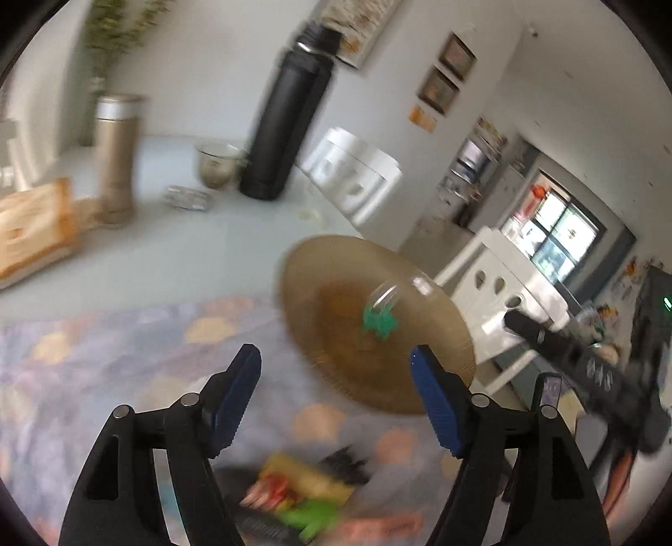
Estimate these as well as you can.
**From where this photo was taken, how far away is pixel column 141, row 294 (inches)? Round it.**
About 9 inches.

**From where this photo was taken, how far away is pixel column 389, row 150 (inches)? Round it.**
About 45 inches.

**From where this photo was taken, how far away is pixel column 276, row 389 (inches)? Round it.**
About 9 inches.

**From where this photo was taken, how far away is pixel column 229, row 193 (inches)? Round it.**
About 19 inches.

